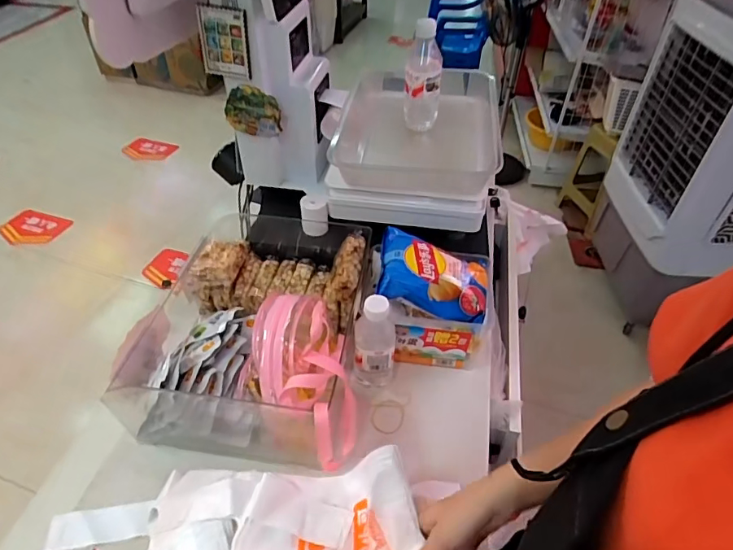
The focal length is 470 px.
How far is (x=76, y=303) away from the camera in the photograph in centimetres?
186.5

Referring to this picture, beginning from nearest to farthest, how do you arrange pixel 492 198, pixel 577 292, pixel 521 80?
pixel 492 198
pixel 577 292
pixel 521 80

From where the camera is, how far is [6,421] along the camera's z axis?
138.7 centimetres

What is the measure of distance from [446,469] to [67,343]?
5.798 ft

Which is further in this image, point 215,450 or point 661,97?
point 661,97

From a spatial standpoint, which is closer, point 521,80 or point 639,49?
point 639,49

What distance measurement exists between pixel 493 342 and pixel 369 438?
0.241m

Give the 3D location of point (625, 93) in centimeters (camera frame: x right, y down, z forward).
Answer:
(93.2, -65.4, 166.9)

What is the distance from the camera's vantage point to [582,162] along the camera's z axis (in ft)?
6.447

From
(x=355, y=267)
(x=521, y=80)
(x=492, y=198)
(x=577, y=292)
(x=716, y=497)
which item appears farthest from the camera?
(x=521, y=80)

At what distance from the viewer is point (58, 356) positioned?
6.031 ft

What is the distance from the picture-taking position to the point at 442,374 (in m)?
0.714

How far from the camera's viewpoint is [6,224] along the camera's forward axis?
202.2 centimetres

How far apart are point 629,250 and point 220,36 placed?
149.1 centimetres

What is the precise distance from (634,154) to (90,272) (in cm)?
202.6

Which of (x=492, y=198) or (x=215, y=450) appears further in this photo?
(x=492, y=198)

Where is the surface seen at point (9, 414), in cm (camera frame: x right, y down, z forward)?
(-103.6, 40.6, 141.2)

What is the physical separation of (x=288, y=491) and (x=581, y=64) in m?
1.916

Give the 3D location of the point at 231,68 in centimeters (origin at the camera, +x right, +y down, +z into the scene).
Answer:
(-20.1, -30.9, 71.6)

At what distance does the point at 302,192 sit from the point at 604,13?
1.565 metres

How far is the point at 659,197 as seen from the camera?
1.406 m

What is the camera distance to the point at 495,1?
1826 mm

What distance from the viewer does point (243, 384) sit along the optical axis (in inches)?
24.70
